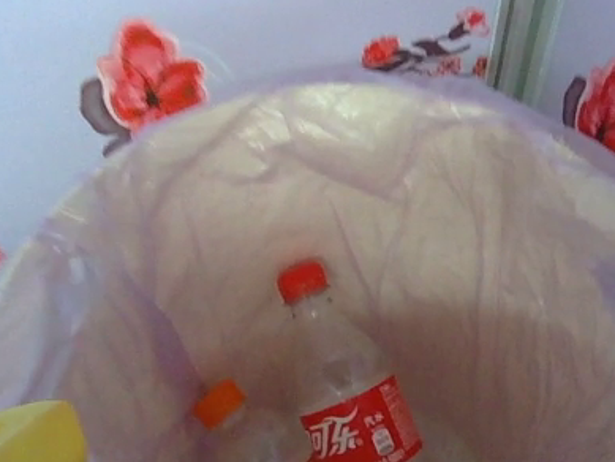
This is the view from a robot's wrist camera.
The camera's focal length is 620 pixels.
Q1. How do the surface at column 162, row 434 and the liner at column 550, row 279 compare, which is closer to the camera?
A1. It's the liner at column 550, row 279.

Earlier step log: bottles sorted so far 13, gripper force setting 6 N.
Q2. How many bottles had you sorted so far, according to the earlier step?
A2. I had sorted 13 bottles so far.

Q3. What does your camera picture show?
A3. It shows clear plastic bottles with red and orange caps inside a bin lined with a thin plastic bag, in front of a pale, flower-patterned surface.

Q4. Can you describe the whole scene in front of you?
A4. I'm looking into a bin lined with a thin, translucent purplish plastic bag, with empty-looking clear plastic bottles inside. One bottle has a red cap and a red label with white writing, and another has an orange cap. Behind the bin is a pale surface decorated with red flowers, and something yellow shows at the lower left edge.

